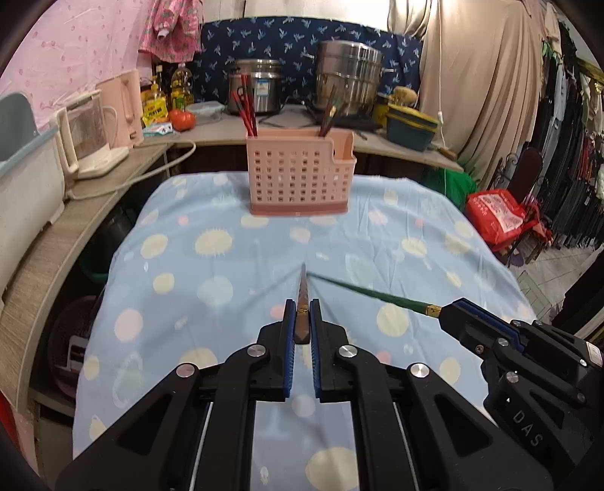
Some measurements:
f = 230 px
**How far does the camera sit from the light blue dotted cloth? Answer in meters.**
0.309 metres

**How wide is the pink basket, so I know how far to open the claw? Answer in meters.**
0.181 metres

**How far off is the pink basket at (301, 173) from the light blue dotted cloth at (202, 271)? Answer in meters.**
0.220 metres

